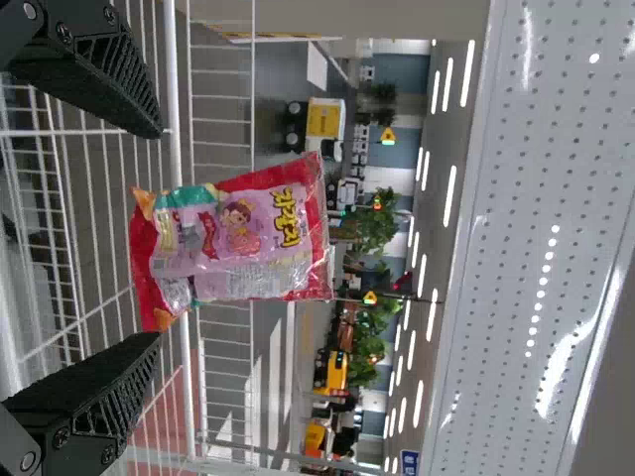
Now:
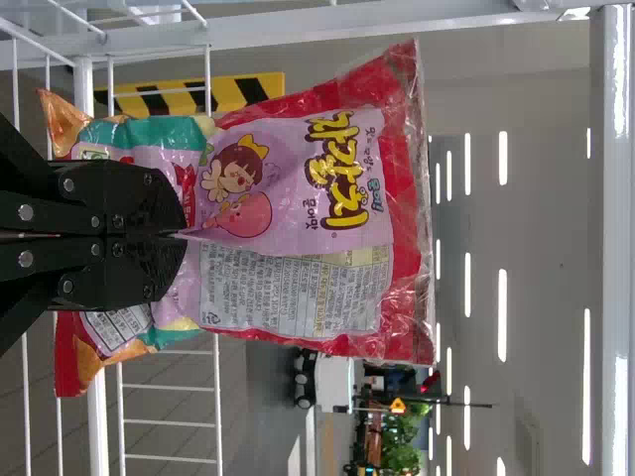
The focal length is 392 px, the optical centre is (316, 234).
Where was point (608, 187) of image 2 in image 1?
[481, 79]
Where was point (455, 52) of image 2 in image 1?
out of view
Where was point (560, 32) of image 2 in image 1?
out of view
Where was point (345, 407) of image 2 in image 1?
hidden
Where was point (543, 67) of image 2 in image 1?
out of view
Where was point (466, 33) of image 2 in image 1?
out of view
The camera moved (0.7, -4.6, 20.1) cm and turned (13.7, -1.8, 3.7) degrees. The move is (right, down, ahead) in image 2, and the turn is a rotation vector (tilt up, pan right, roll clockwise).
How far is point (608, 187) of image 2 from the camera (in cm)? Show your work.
Match in image 1: (481, 79)
Lens distortion: small
Without the rotation = (481, 79) rotated by (-13.7, 1.8, -3.7) degrees = (478, 169)
Disparity in x = 478 − 608 = -130 px
Pixels from centre = 478 − 316 = 162 px
Depth = (focal length × move right − pixels from centre × move ahead) / disparity = (392 × 0.7 − 162 × 20.1) / (-130) = (274.4 − 3256.2) / (-130) = -2981.8 / (-130) = 22.9 cm
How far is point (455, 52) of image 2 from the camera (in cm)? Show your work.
Match in image 1: out of view, so can't triangulate
Depth by eye ≈ 117.8 cm
